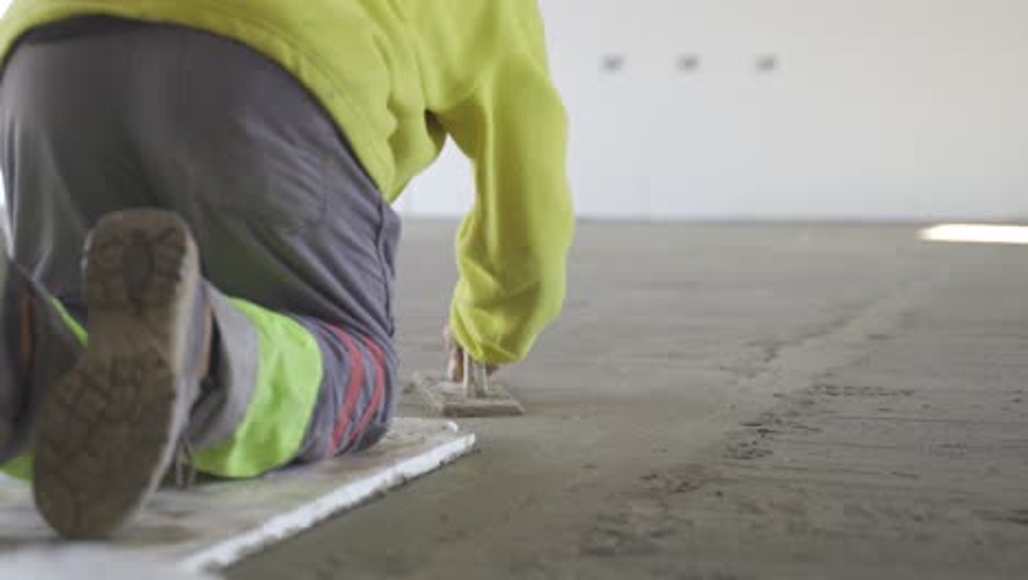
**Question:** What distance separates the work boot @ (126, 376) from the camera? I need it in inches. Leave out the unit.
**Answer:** 78.0

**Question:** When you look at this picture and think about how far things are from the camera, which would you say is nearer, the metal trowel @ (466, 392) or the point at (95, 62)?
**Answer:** point at (95, 62)

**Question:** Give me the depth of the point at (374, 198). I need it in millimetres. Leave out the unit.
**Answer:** 2470

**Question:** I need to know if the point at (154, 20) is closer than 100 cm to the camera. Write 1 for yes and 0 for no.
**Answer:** 0

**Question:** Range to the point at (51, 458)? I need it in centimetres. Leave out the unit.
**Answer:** 200.7

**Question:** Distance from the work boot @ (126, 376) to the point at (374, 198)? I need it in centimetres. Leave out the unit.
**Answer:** 55.6

